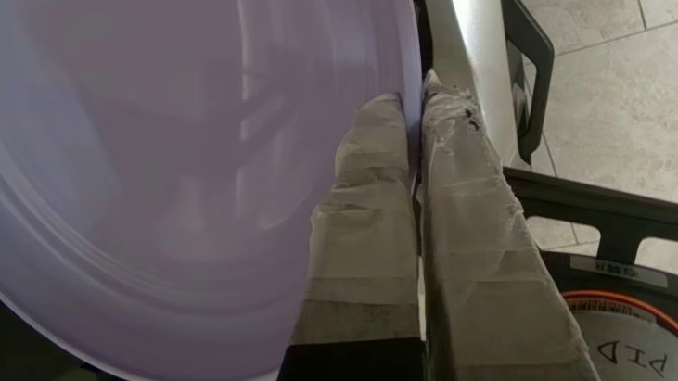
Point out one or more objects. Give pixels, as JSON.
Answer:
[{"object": "pale lavender plate", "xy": [102, 80]}]

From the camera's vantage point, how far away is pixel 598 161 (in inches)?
36.71

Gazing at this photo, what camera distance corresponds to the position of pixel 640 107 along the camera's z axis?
866mm

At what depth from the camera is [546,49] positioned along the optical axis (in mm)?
667

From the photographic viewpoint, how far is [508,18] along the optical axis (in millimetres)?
662

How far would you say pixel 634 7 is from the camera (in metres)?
0.800
